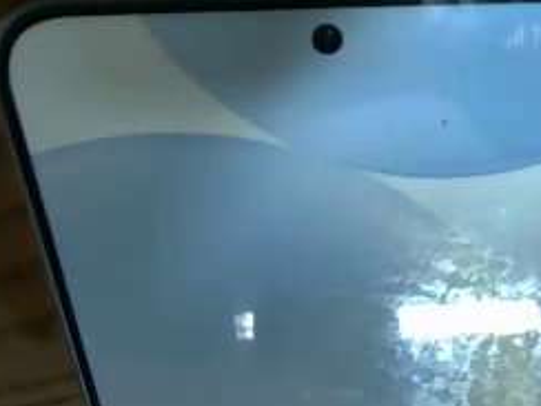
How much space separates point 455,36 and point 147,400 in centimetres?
6.7

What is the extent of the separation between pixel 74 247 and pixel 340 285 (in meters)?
0.03

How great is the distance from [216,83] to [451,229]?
0.03 meters

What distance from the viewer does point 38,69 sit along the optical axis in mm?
85

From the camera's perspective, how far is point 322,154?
8.6 cm

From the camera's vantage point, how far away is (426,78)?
0.266 feet

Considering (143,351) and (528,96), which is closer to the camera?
(528,96)

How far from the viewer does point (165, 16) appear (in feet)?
0.27

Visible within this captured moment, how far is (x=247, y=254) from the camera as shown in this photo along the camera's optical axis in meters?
0.09

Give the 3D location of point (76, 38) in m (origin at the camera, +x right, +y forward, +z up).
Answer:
(-0.021, 0.083, 0.018)

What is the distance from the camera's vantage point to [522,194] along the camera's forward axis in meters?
0.09

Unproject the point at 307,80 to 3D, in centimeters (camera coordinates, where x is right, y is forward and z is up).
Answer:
(0.4, 8.2, 1.4)

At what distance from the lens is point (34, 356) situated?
0.12 m

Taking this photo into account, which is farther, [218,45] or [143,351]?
[143,351]

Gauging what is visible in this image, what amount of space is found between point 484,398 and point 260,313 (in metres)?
0.04

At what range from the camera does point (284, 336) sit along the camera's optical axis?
0.10m

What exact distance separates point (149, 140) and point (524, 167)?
4.5cm

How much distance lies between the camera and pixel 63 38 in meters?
0.08

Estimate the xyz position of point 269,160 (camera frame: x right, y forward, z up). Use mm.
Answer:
(0, 87, 5)
